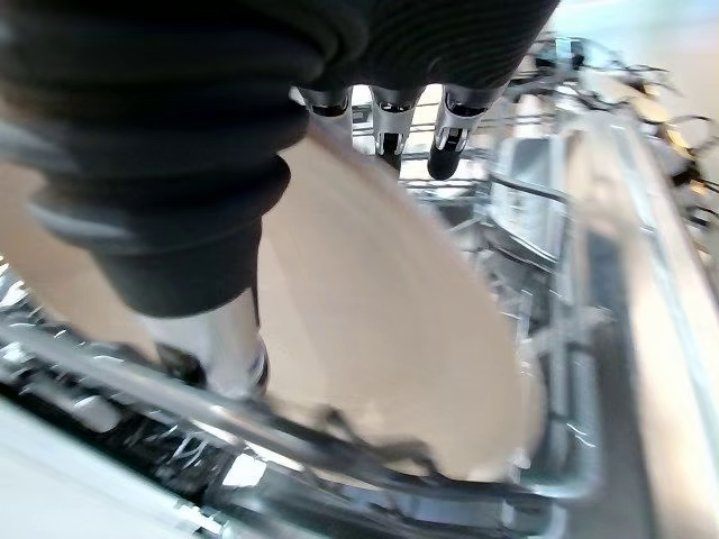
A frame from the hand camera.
Prompt: Tell me the distance from the camera to the spot at (x=427, y=38).
Response: 7.0 centimetres

Prompt: The spot at (x=393, y=428) is how far from the camera?
Response: 17.9 centimetres

Prompt: Depth of the spot at (x=303, y=127) from the viewer?
Response: 6.5 centimetres

Prompt: Distance of the spot at (x=461, y=38) from the lens?
Response: 7.1 centimetres

Prompt: I need to know: is the spot at (x=433, y=44) over 10 centimetres from the camera?
Response: No

Prompt: In this picture, how far from the camera is the spot at (x=234, y=230)?
Response: 7.0 centimetres

Prompt: how far is it the spot at (x=427, y=38) to the spot at (x=393, y=428)
Response: 16.4 centimetres

